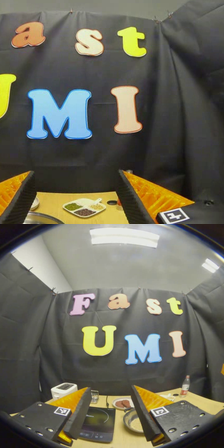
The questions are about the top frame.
What's the length of the vector from the spot at pixel column 40, row 77 to the divided dish at column 84, row 208?
1) 40.0 centimetres 2) 82.5 centimetres

2

The divided dish at column 84, row 208 closer than 91 centimetres to the lens?
1) No 2) Yes

2

Say the depth of the spot at pixel column 155, row 162.
1) 54.2 centimetres 2) 94.0 centimetres

2

What is the distance between the spot at pixel column 148, row 122 and the spot at pixel column 42, row 121, measured point to point?
1) 30.8 centimetres 2) 62.5 centimetres 3) 43.9 centimetres

2

